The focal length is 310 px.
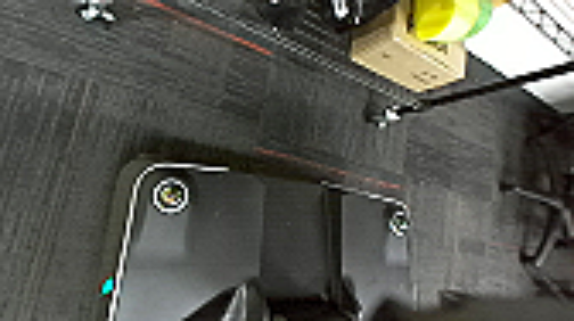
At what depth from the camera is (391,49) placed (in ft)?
2.391

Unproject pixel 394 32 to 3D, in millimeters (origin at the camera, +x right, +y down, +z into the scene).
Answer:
(252, -309, 689)

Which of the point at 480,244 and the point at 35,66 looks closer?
the point at 35,66

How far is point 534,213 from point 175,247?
2000 mm

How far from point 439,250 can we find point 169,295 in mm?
1153

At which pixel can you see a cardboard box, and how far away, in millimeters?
(404, 56), 747 millimeters

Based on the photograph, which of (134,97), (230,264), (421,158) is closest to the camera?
(230,264)

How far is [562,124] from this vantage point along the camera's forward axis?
65.10 inches

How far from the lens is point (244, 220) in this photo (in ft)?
1.866

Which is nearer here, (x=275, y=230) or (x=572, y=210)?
(x=275, y=230)

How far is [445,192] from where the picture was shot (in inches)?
51.87

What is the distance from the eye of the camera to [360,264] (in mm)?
690

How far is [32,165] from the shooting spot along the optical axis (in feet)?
2.081

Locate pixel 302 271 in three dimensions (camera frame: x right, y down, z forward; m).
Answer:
(0.041, 0.216, 0.645)

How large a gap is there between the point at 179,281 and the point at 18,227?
1.295 feet

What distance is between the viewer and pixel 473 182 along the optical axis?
56.16 inches

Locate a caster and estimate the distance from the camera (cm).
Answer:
(380, 114), 106.2 cm

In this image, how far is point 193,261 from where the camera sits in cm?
50.9

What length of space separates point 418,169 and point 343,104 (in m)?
0.444
